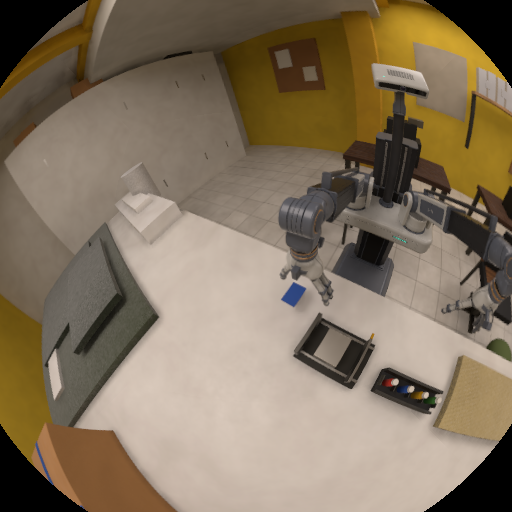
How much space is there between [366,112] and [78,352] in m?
4.151

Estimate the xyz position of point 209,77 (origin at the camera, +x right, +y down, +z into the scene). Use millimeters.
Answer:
(-902, -3463, 2300)

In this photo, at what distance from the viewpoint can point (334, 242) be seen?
1.797 metres

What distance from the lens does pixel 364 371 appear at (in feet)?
1.571

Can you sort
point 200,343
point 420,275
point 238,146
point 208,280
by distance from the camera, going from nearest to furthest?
point 200,343
point 208,280
point 420,275
point 238,146

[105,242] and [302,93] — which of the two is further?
[302,93]

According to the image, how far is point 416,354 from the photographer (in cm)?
43.6

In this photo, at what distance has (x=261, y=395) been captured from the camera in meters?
0.521

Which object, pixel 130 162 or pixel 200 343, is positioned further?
pixel 130 162

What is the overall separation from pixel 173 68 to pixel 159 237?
3.187 metres

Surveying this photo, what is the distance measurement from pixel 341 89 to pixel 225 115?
2.363 metres

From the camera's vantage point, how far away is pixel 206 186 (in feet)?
10.979

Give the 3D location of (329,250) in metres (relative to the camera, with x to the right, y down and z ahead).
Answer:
(0.737, -0.055, 1.752)

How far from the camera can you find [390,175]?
2.156 ft

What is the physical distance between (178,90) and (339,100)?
113.16 inches

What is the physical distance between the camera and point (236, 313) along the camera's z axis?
2.474 ft

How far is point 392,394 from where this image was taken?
372 millimetres

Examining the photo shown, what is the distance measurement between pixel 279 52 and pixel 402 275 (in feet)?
13.582

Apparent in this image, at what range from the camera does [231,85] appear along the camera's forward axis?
3.151 m

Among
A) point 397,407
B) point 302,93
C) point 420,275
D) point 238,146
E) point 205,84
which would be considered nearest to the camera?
point 397,407

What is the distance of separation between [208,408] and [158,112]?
142.28 inches

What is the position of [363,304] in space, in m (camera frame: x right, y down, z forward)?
(0.430, 0.194, 0.635)
